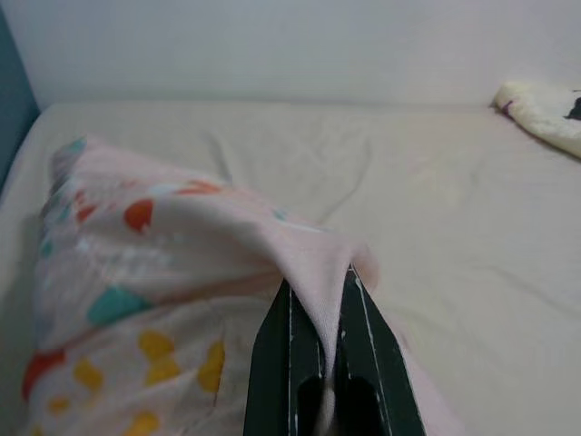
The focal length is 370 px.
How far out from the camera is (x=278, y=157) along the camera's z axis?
776 mm

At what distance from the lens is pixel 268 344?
71mm

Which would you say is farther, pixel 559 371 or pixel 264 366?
pixel 559 371

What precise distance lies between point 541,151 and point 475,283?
0.612m

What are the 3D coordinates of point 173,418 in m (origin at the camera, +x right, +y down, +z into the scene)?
(-0.038, 0.065, 0.118)

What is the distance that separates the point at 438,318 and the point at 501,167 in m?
0.530

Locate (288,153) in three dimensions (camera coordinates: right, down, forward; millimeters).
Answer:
(-11, -134, 792)

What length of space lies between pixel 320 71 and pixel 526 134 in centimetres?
63.0

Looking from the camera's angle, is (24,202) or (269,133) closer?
(24,202)

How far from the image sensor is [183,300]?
13.6 centimetres

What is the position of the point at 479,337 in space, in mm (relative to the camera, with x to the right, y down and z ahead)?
(266, 174, 526)

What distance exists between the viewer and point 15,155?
656 mm

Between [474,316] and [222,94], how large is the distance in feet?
2.365

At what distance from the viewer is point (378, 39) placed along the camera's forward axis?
908 millimetres

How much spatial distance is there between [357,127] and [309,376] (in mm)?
893

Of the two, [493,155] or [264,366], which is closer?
[264,366]

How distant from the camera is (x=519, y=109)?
1.085m

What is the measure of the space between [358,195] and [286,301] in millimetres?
661

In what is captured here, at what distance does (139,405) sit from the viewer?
0.122m

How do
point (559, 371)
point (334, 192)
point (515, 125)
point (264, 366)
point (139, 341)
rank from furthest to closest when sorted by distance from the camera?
point (515, 125), point (334, 192), point (559, 371), point (139, 341), point (264, 366)

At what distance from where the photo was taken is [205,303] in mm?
132

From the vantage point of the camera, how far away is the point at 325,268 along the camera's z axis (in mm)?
85

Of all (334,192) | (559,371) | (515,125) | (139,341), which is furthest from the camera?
(515,125)
